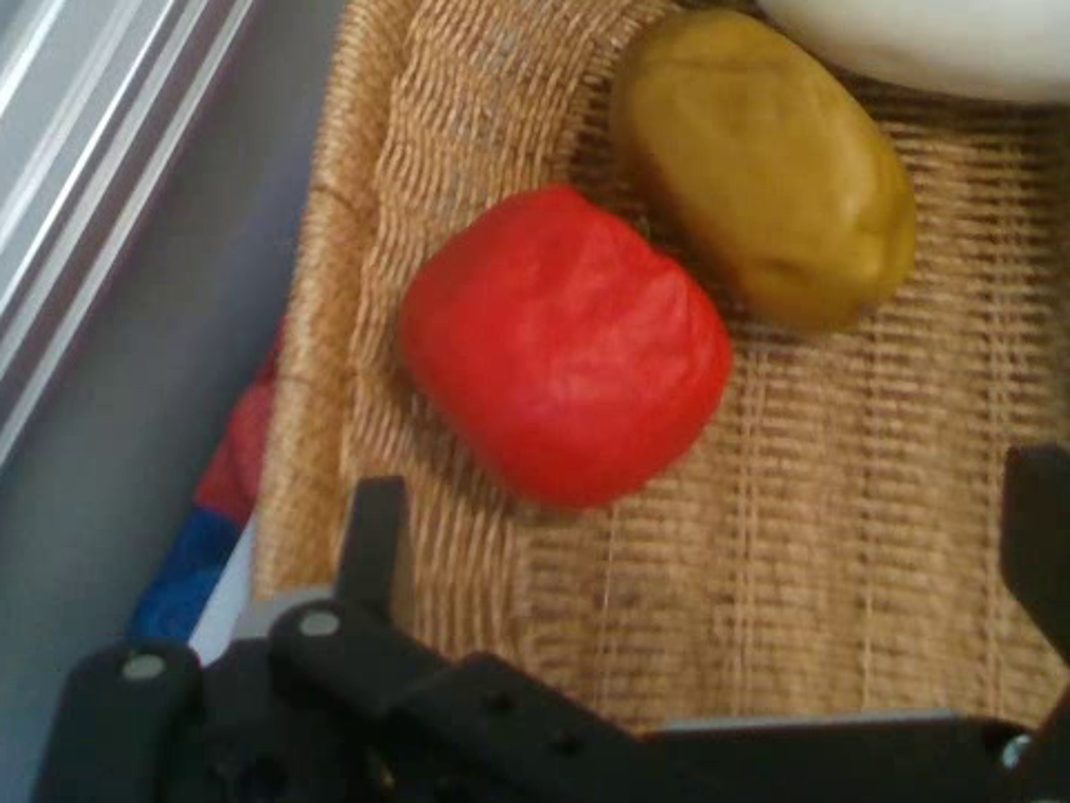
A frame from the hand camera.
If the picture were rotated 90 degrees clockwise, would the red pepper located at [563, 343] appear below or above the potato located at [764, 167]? Above
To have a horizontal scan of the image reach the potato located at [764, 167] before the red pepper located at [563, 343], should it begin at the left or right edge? Right
